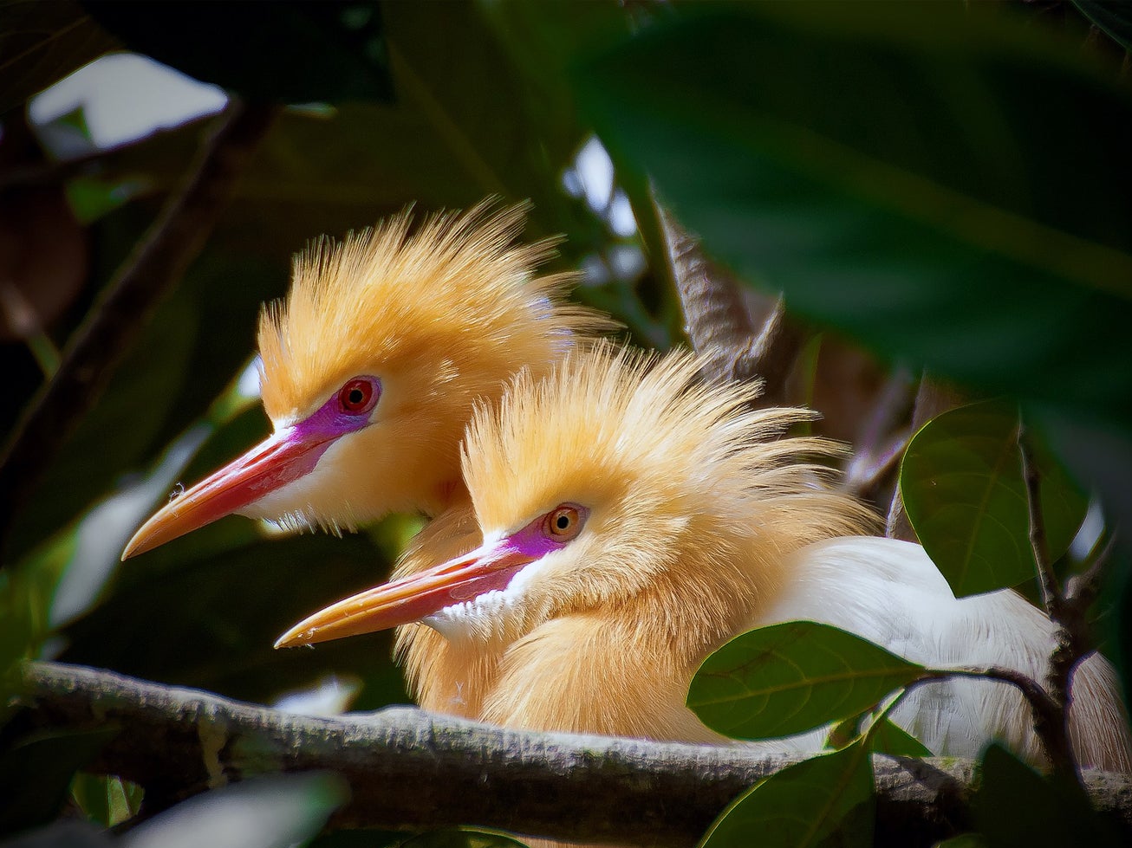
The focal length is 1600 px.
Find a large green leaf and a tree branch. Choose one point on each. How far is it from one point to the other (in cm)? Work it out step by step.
Large green leaf: pixel (794, 681), depth ≈ 30.7 cm
Tree branch: pixel (494, 771), depth ≈ 29.0 cm
Offset in the image plane ≈ 5.9 cm
Depth offset = 30.7 - 29.0 = 1.7 cm
Distance = sqrt(offset in the image plane^2 + depth offset^2) = sqrt(5.9^2 + 1.7^2) = 6.1 cm
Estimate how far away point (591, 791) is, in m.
0.289
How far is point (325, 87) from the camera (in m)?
0.359
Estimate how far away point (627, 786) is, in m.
0.291
